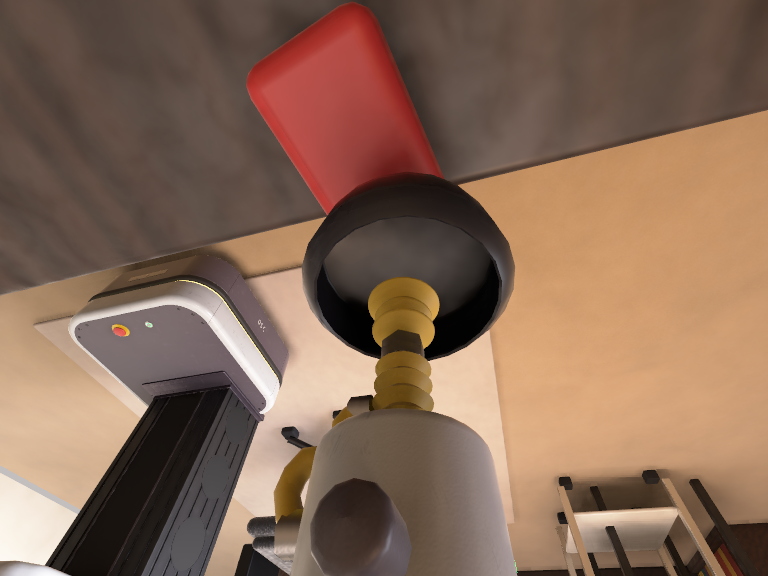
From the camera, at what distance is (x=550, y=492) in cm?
206.0

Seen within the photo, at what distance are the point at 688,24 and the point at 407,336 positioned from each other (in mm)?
192

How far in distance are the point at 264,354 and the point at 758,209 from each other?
1.530m

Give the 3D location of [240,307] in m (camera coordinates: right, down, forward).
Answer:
(-0.453, 0.062, 1.119)

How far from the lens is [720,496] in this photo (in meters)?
2.004

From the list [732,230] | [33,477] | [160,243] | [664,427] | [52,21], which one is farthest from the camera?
[33,477]

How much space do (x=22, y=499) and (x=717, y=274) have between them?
3.854 meters

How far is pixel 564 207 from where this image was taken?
100.8 cm

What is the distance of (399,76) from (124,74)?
0.141m

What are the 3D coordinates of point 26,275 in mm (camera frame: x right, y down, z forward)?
(-264, -9, 261)

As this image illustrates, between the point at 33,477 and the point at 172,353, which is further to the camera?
the point at 33,477

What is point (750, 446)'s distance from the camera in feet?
5.548

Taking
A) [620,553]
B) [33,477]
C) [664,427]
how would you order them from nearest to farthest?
[664,427] < [620,553] < [33,477]

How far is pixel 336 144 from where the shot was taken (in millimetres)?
159

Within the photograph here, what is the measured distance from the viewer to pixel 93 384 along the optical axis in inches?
63.43

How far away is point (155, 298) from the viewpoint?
3.149ft

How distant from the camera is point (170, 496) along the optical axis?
887 mm

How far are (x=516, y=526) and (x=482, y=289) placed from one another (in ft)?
9.423

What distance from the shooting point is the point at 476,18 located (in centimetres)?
16.0

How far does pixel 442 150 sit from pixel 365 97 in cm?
6.3

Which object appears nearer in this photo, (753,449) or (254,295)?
(254,295)

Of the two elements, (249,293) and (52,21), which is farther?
(249,293)

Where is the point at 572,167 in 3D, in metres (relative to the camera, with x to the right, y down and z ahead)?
(0.500, -0.320, 0.940)
